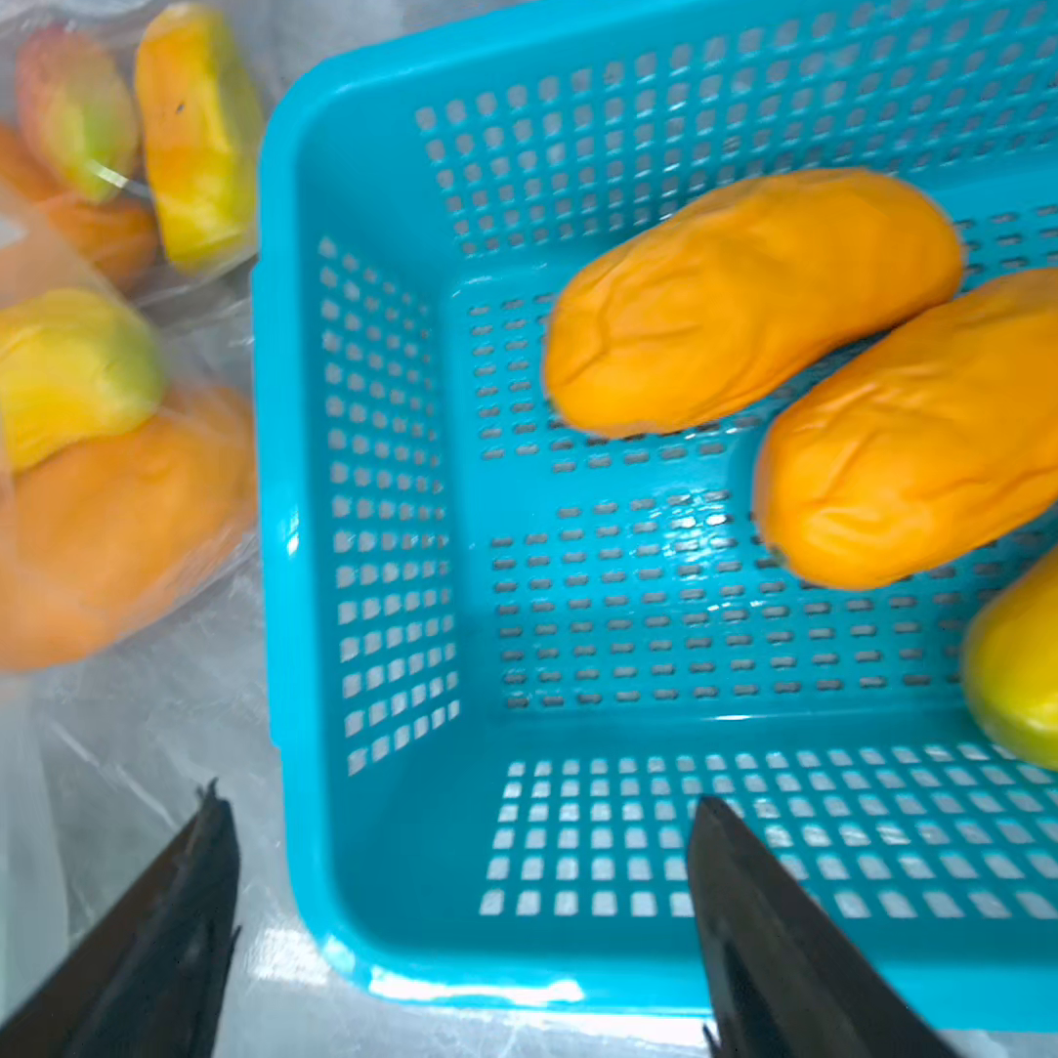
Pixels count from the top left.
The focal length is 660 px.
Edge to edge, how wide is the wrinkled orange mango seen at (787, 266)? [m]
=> Approximately 0.067m
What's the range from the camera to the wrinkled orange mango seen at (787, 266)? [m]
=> Approximately 0.225m
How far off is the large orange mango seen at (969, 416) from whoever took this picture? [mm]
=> Approximately 202mm
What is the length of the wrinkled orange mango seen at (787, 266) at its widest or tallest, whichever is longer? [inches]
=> Approximately 5.8in
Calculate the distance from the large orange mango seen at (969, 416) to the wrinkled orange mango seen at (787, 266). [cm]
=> Approximately 7.0cm
